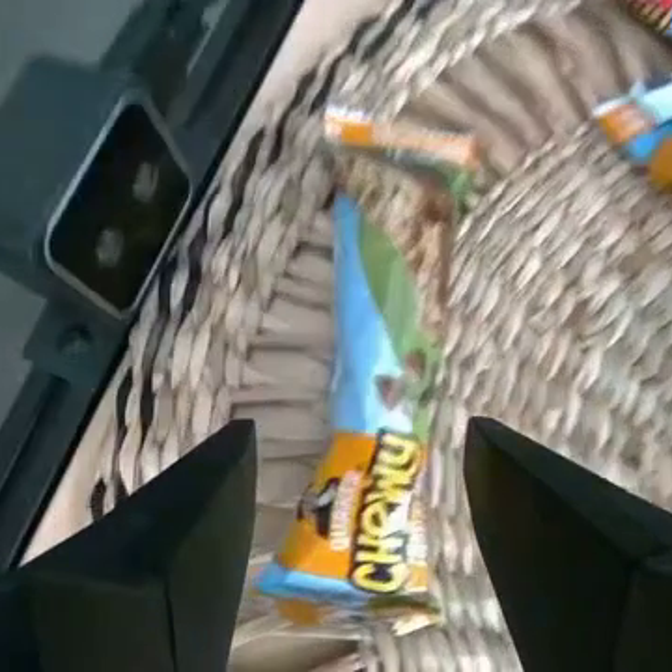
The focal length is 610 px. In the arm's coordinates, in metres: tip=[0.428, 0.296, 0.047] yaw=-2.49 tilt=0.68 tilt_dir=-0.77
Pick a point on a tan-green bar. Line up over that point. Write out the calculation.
Tan-green bar: at (368, 448)
Going straight down, the gripper lands at: (362, 457)
Offset right in the image ≈ 0.002 m
Offset up in the image ≈ 0.002 m
Image right, in the arm's axes = (cos(yaw), sin(yaw)) = (cos(-2.49), sin(-2.49)) = (-0.795, -0.606)
Image up, in the arm's axes = (-sin(yaw), cos(yaw)) = (0.606, -0.795)
Move = offset right × image right + offset up × image up = 0.002 × (-0.795, -0.606) + 0.002 × (0.606, -0.795) = (0.000, -0.003) m
New position = tip + move = (0.428, 0.296) + (0.000, -0.003) = (0.428, 0.293) m
Length of the move = √(0.000² + (-0.003)²) = 0.003 m
Lined up before moving (within 0.02 m)? 0.003 < 0.02, so yes
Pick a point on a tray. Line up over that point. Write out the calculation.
Tray: at (572, 355)
Going straight down, the gripper lands at: (362, 457)
Offset right in the image ≈ 0.054 m
Offset up in the image ≈ 0.028 m
Image right, in the arm's axes = (cos(yaw), sin(yaw)) = (cos(-2.49), sin(-2.49)) = (-0.795, -0.606)
Image up, in the arm's axes = (-sin(yaw), cos(yaw)) = (0.606, -0.795)
Move = offset right × image right + offset up × image up = 0.054 × (-0.795, -0.606) + 0.028 × (0.606, -0.795) = (-0.026, -0.055) m
New position = tip + move = (0.428, 0.296) + (-0.026, -0.055) = (0.402, 0.241) m
Length of the move = √((-0.026)² + (-0.055)²) = 0.061 m
Lined up before moving (within 0.02 m)? 0.061 ≥ 0.02, so no
